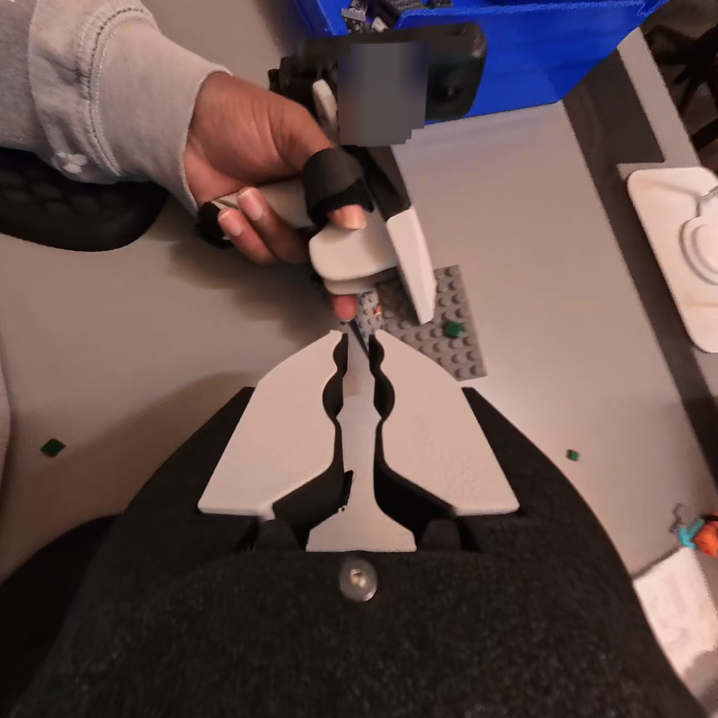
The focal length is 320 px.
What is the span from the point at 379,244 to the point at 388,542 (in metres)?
0.200

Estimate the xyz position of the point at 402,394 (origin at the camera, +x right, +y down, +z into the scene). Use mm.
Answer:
(12, 10, 92)

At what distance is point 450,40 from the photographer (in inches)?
6.93

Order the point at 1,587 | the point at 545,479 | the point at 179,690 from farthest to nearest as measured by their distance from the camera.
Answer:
the point at 1,587, the point at 545,479, the point at 179,690

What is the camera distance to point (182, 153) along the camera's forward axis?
0.561 ft

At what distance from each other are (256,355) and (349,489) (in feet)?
0.383

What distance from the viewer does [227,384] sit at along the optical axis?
8.77 inches

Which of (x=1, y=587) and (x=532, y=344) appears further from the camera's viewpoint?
(x=532, y=344)

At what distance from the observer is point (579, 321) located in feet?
1.026

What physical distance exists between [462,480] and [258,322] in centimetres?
20.1

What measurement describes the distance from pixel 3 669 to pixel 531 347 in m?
0.390

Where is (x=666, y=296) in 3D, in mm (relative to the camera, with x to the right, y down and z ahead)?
(337, -69, 350)

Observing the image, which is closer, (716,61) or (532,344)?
(532,344)

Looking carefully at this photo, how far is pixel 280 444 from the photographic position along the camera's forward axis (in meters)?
0.077

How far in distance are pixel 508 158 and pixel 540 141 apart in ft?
0.179

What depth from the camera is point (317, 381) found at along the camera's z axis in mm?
97

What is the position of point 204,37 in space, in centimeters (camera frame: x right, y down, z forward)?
(-13.6, -28.2, 27.6)

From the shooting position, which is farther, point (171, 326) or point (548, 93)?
point (548, 93)

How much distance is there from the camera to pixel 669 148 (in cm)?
40.8

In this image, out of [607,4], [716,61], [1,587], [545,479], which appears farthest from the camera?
[716,61]

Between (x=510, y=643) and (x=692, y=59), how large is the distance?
2.644m

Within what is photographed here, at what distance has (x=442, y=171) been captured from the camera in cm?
31.0

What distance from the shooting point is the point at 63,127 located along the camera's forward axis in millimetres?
171
